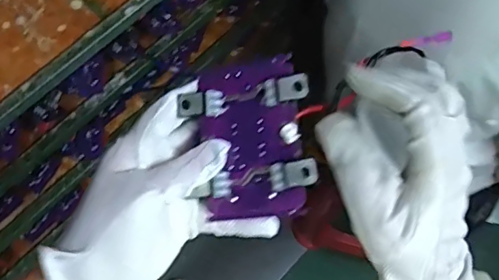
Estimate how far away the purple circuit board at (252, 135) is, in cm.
31.5
